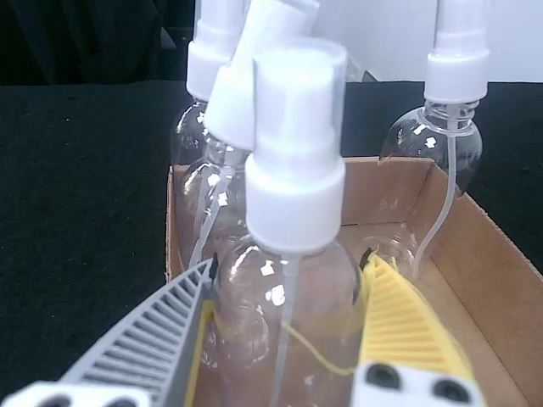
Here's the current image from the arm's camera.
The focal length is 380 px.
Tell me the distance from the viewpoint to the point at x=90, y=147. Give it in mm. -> 317
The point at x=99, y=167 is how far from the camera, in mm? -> 298
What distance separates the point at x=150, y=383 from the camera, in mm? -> 78
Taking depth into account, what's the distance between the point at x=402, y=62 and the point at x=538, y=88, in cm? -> 71.6
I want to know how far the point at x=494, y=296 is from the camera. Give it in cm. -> 19.7
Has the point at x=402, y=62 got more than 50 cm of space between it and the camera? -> Yes.
